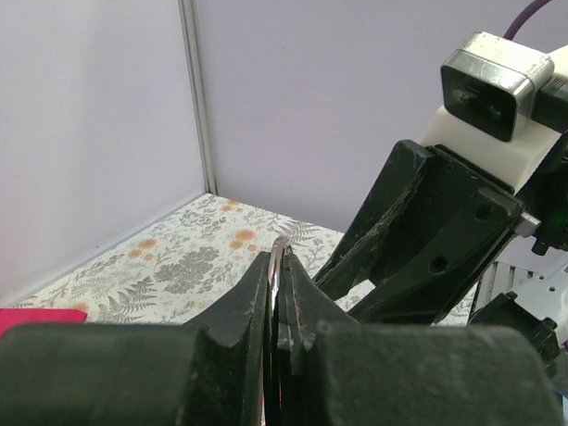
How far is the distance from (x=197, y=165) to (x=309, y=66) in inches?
16.81

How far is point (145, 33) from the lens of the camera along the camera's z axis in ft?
2.53

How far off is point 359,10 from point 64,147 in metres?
0.61

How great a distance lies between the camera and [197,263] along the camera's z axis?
743 mm

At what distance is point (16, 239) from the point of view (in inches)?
25.73

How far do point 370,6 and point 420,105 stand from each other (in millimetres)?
200

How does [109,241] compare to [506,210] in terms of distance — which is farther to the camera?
[109,241]

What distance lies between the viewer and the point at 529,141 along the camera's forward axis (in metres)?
0.17

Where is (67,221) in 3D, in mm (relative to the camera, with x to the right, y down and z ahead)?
(-443, 18, 727)

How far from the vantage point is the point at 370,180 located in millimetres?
792

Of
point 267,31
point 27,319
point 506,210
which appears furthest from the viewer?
point 267,31

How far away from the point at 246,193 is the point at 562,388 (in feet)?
2.54

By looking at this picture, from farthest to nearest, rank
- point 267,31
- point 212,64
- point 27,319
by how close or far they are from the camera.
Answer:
point 212,64 > point 267,31 > point 27,319

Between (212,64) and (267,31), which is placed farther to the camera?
(212,64)

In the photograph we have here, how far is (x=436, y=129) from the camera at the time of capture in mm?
206

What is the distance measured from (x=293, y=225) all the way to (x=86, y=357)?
2.725 feet

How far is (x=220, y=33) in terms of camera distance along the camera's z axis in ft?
2.73

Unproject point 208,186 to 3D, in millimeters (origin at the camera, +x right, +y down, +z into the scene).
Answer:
(-222, -77, 1051)

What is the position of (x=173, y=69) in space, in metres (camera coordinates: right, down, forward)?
(-0.264, -0.342, 0.859)

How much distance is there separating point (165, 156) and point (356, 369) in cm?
93.8

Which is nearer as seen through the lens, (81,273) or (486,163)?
(486,163)

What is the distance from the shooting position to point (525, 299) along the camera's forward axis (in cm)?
40.6

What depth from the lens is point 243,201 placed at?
1027mm
